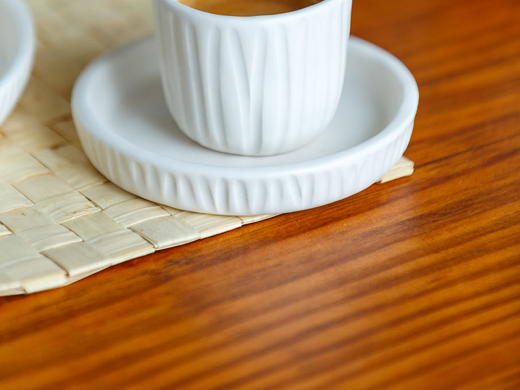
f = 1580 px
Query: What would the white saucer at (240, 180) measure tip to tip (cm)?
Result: Looks like 10.7 cm.
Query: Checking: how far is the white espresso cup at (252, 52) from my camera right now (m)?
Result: About 0.491 m.
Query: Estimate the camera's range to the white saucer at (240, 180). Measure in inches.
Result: That's 19.4 in.
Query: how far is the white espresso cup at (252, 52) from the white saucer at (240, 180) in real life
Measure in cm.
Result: ~4.0 cm
